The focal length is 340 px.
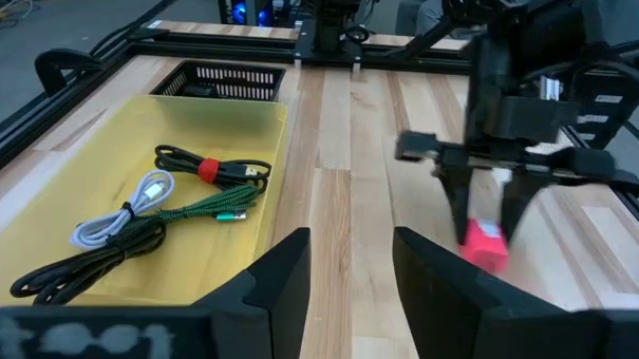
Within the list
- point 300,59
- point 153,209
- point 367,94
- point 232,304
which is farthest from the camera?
point 300,59

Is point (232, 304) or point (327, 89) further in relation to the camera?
point (327, 89)

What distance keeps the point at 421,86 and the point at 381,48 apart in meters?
0.13

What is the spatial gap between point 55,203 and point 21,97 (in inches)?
99.89

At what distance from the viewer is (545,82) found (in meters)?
0.29

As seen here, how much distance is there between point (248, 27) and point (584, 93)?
696mm

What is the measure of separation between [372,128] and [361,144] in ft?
0.14

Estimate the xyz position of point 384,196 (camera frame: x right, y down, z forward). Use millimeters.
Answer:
(74, 20, 385)

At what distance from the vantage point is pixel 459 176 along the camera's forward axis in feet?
1.02

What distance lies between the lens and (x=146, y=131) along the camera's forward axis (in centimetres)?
41.9

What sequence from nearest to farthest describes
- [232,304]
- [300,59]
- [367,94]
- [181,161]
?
[232,304] < [181,161] < [367,94] < [300,59]

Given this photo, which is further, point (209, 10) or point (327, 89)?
point (209, 10)

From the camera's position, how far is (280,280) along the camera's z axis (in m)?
0.07

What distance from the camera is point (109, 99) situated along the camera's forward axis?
1.706 ft

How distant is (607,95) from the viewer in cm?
63.2

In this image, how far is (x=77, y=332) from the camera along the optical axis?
0.116 ft

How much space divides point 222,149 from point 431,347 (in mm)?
396

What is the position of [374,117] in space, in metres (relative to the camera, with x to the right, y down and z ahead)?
(0.082, -0.092, 0.511)

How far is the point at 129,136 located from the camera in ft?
1.30

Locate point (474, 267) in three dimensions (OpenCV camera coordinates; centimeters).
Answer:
(3.5, 2.0, 7.5)

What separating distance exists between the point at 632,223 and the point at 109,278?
53.3cm

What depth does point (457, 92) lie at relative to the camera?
0.58 metres

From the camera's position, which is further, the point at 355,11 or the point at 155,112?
the point at 355,11
